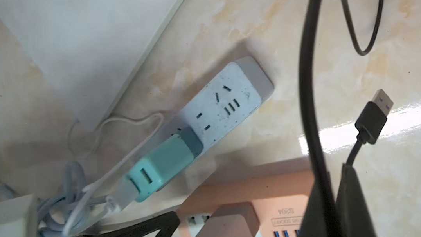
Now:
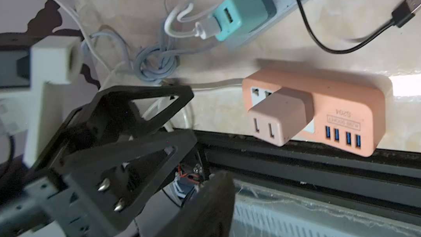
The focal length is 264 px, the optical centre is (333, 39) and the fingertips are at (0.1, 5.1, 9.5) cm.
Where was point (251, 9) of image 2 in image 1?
[173, 160]
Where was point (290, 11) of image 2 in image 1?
[218, 143]
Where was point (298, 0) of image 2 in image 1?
[225, 134]
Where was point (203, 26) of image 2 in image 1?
[116, 199]
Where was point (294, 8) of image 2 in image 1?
[222, 140]
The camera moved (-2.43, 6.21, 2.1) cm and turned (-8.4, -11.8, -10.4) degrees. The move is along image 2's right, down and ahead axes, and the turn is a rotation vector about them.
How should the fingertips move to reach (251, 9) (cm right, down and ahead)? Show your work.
Same point in image 1: (173, 160)
Lens distortion: small, but non-square pixels can throw off triangulation
Depth ≈ 23.5 cm
Right of the camera ≈ -7.3 cm
Down from the camera ≈ -2.5 cm
From the fingertips = (right, down, depth) − fingertips = (-7.3, -2.5, 23.5) − (0.1, 5.1, 9.5) = (-7.4, -7.6, 14.0) cm
Would the fingertips close on that exact spot? no
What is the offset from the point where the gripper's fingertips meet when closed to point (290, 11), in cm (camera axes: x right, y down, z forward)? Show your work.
Same point in image 1: (218, 143)
Lens distortion: small, but non-square pixels can throw off triangulation
Depth ≈ 26.6 cm
Right of the camera ≈ -4.4 cm
Down from the camera ≈ -2.6 cm
From the fingertips = (right, down, depth) − fingertips = (-4.4, -2.6, 26.6) − (0.1, 5.1, 9.5) = (-4.5, -7.7, 17.1) cm
Would the fingertips close on that exact spot? no
